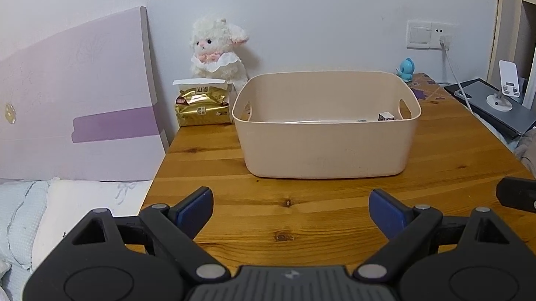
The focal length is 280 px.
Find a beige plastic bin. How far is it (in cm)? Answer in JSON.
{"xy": [325, 143], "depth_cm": 38.7}
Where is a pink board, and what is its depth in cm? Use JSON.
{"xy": [78, 106], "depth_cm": 69.5}
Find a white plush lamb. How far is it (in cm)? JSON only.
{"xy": [216, 53], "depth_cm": 65.6}
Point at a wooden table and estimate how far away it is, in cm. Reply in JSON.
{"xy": [292, 217], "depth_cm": 37.9}
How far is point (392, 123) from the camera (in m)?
0.363
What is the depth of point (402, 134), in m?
0.375
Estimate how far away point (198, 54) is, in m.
0.657
